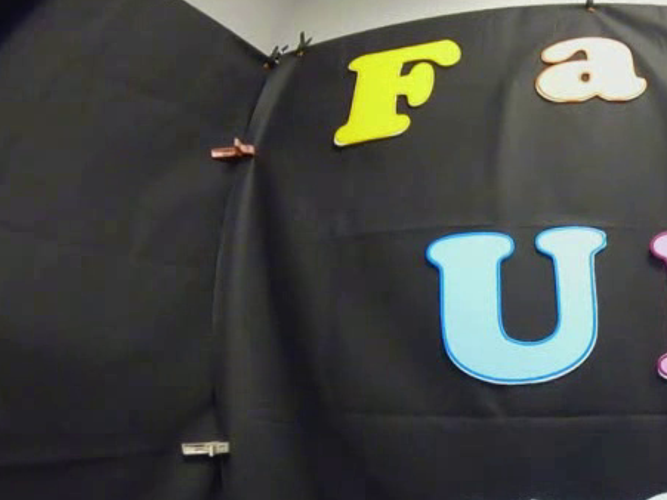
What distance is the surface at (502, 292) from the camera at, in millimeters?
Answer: 854 mm
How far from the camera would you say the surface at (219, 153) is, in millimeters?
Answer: 1178 mm
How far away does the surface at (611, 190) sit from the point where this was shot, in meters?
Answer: 0.811 m
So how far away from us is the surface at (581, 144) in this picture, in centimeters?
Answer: 87.3 cm
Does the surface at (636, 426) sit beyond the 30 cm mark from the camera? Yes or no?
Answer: Yes
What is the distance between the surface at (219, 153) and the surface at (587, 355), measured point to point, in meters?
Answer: 0.999 m
